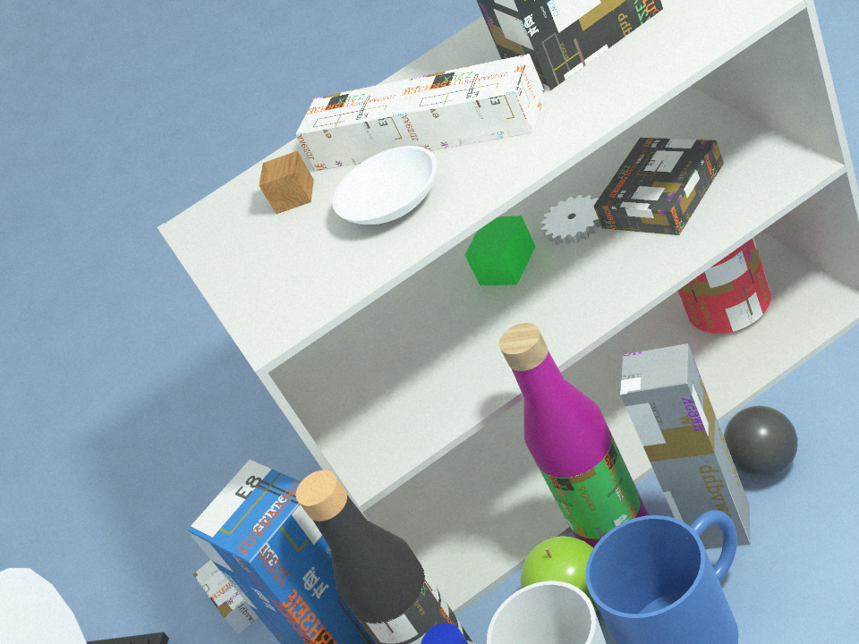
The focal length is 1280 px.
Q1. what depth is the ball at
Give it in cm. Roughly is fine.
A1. about 97 centimetres

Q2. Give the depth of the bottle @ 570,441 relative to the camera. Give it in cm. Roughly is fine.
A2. about 91 centimetres

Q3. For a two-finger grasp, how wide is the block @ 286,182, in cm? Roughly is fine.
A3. about 4 centimetres

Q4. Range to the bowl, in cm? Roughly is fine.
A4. about 94 centimetres

